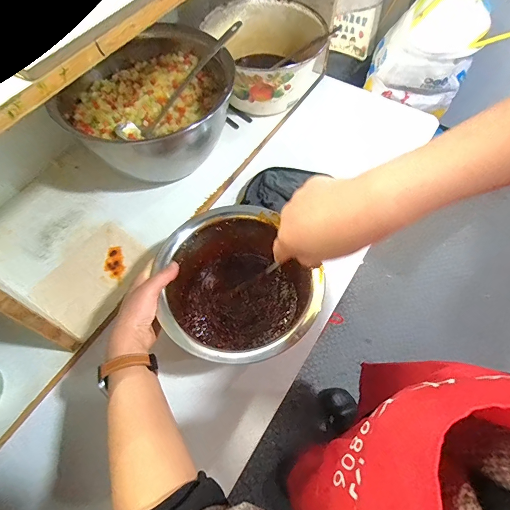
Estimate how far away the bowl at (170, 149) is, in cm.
62.7
